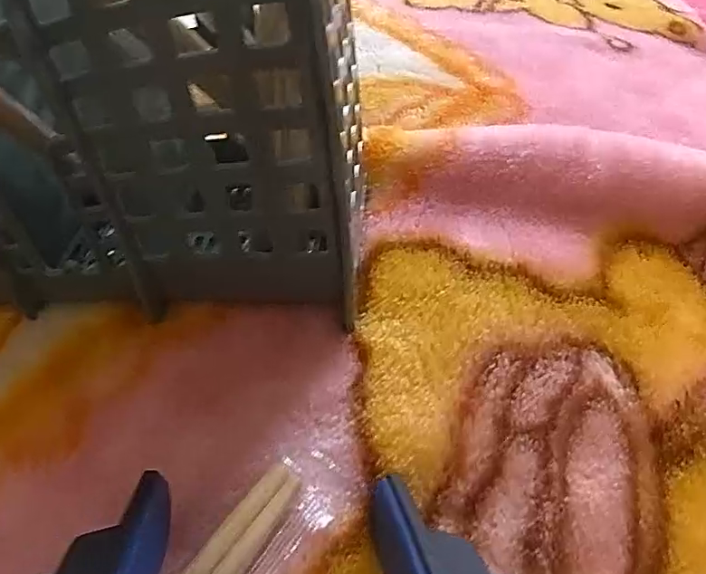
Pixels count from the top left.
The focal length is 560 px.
Depth-wise, which is further back, the dark grey lattice utensil caddy near (168, 155) or the spot at pixel (431, 110)?
The spot at pixel (431, 110).

please estimate depth for the spot at pixel (10, 493)
Don't use digits.
One hundred twenty millimetres.

Length of the straight line joining the dark grey lattice utensil caddy near (168, 155) and the spot at pixel (387, 4)? Don't use digits.
Two hundred sixty-four millimetres.

How far apart are the spot at pixel (489, 467) and the spot at pixel (10, 493) in real space, point to point? Don't use digits.
One hundred twenty-four millimetres.

Give me the range from the camera to the spot at pixel (387, 4). Don't use digits.
Three hundred twenty-eight millimetres.

Depth of the spot at pixel (395, 561) from the viewer? Don't use digits.
Ninety-four millimetres.

I'd like the distance from the camera to the spot at pixel (534, 423). Don't use digits.
One hundred twenty-seven millimetres.

The spot at pixel (431, 110) and the spot at pixel (534, 423): distance? Don't use digits.
One hundred forty-four millimetres.

